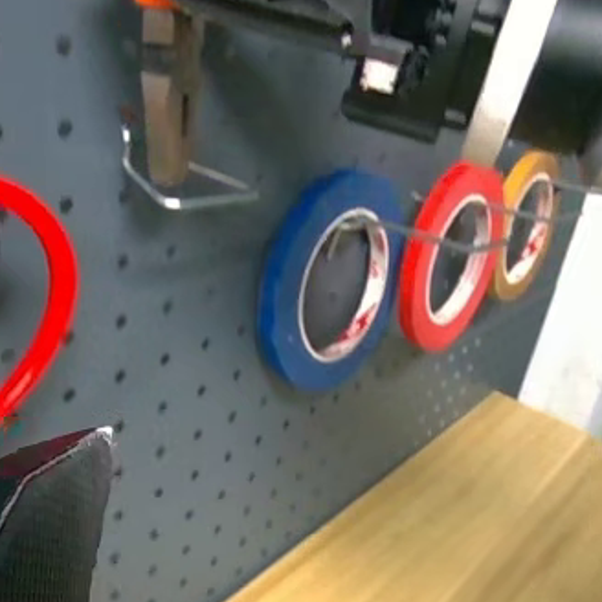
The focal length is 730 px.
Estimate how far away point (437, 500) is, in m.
0.514
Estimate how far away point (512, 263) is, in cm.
52.5
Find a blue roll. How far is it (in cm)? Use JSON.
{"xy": [347, 195], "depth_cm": 32.6}
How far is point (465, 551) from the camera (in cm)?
46.8
